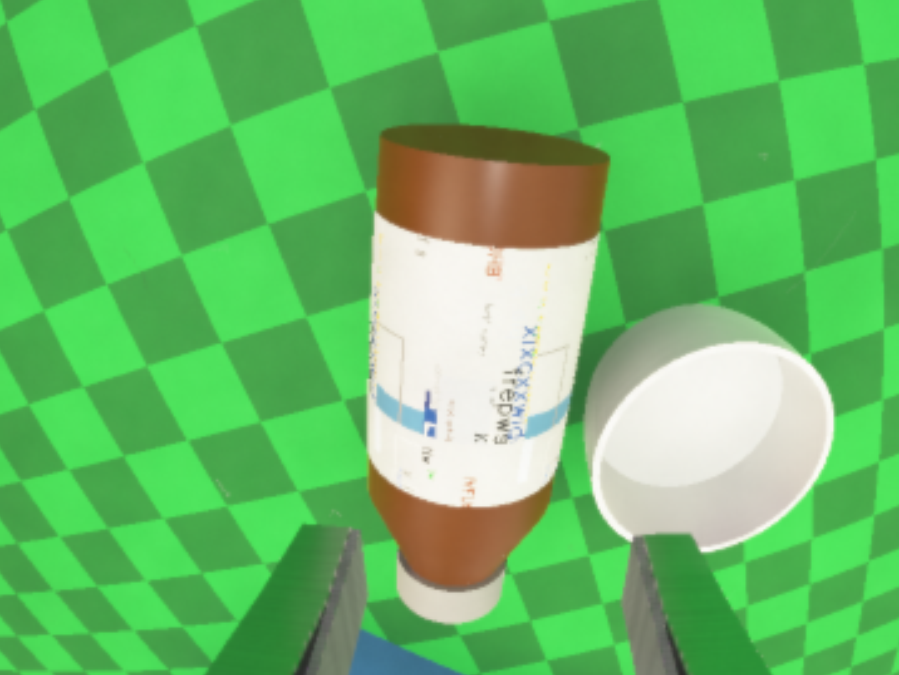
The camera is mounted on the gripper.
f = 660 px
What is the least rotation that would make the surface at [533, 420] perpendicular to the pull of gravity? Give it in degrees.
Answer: Around 34°.
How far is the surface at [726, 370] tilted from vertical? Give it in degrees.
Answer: Around 90°.
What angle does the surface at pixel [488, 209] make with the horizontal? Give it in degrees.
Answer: Around 3°.
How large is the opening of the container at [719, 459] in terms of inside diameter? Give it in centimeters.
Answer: Around 6 cm.
